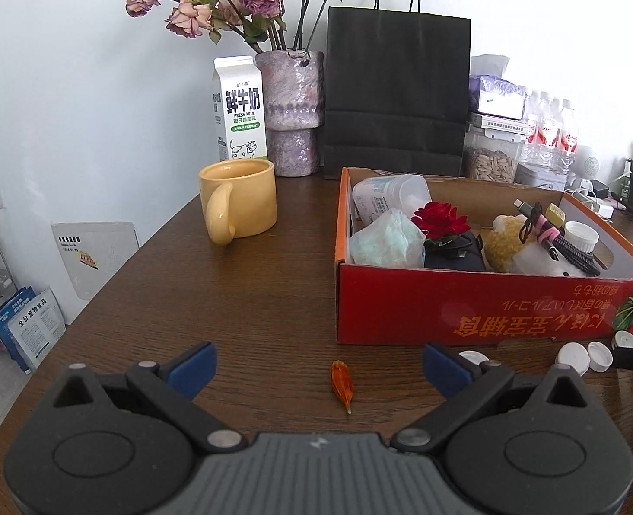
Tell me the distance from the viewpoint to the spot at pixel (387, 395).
The depth is 19.0 cm.
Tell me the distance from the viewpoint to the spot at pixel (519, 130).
The depth is 44.3 cm.
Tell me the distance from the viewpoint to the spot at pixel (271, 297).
The depth is 28.3 cm.
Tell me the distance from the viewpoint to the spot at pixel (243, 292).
The depth is 28.9 cm.
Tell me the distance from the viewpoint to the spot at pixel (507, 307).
The depth is 19.5 cm.
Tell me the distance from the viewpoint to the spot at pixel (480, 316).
The depth is 20.1 cm.
